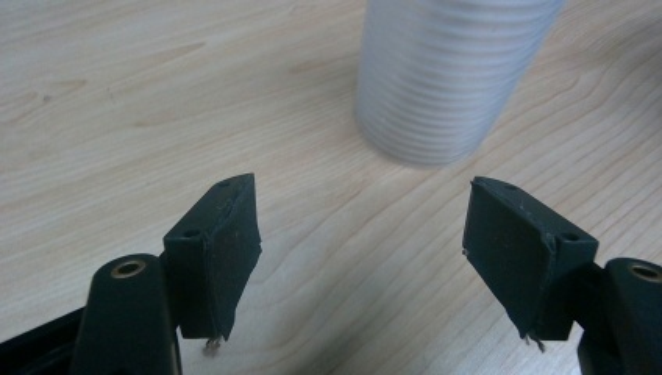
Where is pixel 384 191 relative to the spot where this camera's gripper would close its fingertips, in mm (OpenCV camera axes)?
(15, -6, 45)

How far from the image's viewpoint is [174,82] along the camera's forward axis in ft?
0.647

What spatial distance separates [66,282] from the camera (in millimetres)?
131

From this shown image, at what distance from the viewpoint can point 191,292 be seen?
6.9cm

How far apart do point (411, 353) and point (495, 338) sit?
0.105 ft

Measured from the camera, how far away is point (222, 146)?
17.1 cm

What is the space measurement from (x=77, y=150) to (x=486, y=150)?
206 millimetres

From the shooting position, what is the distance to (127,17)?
0.764 ft

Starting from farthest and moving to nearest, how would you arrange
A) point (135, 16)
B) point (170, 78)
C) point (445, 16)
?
point (135, 16) > point (170, 78) > point (445, 16)

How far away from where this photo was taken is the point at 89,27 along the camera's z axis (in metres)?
0.226

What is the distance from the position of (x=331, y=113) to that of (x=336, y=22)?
0.089 m

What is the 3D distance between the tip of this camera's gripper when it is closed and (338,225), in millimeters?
36

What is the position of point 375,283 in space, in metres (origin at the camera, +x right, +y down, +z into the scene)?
(0.018, 0.038, 0.134)

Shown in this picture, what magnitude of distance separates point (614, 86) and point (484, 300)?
17.0 cm

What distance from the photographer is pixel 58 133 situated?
0.173 m

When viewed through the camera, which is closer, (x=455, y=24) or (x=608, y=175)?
(x=455, y=24)

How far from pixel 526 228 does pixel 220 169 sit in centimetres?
13.2

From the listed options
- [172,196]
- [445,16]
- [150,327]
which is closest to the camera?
[150,327]

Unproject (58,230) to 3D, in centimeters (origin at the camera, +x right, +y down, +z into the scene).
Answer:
(-11.6, 1.8, 14.3)

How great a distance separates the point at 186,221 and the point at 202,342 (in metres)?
0.068

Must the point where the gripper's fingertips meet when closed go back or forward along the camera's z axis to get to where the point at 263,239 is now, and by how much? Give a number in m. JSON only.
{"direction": "forward", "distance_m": 0.029}

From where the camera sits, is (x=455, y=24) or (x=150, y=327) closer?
(x=150, y=327)

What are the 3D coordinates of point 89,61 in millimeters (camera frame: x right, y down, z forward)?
(-148, -77, 206)

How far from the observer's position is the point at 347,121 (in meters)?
0.183

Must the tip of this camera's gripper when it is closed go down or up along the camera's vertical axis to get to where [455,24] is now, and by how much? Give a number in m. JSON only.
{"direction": "up", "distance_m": 0.056}

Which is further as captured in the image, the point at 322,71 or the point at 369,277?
the point at 322,71

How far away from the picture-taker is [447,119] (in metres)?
0.138
